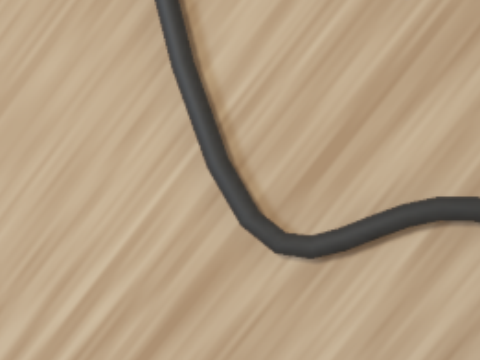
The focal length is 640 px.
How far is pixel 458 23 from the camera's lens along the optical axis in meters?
0.170

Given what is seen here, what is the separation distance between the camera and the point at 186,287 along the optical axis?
16.8cm

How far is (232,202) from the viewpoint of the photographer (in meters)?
0.163

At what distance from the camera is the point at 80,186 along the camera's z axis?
6.65 inches

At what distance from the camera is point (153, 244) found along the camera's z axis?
0.168 meters
